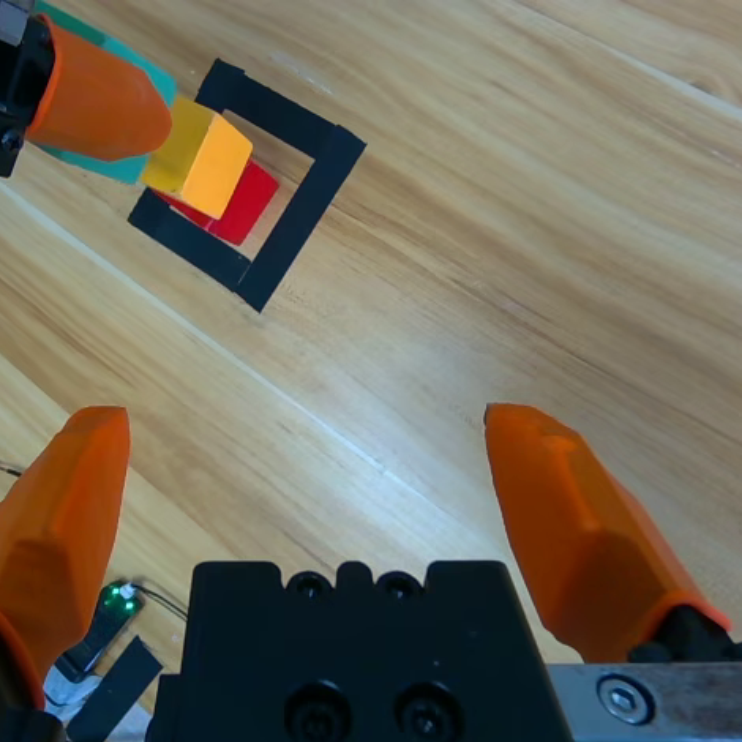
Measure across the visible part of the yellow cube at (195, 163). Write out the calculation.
True size ≈ 3.8 cm
Edges: (179, 199), (219, 114)
Size in pixels = sqrt((219 - 179)^2 + (199 - 114)^2) = 94 px
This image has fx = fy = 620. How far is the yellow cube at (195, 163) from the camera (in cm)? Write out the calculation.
Depth = focal length * true size / size in pixels = 620 * 3.8 / 94 = 25.1 cm
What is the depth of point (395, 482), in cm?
31.3
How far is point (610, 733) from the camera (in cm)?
6.8
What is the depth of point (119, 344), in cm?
36.7
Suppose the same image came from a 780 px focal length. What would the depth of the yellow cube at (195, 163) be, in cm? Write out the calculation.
Depth = focal length * true size / size in pixels = 780 * 3.8 / 94 = 31.5 cm
